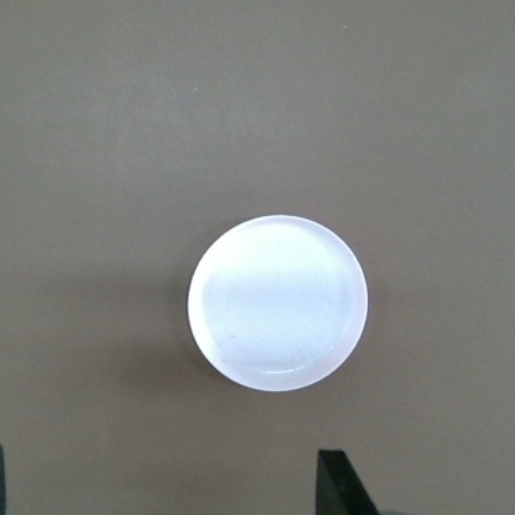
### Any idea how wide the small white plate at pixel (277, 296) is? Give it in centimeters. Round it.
18 cm, roughly.

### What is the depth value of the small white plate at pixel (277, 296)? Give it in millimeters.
563 mm or so.

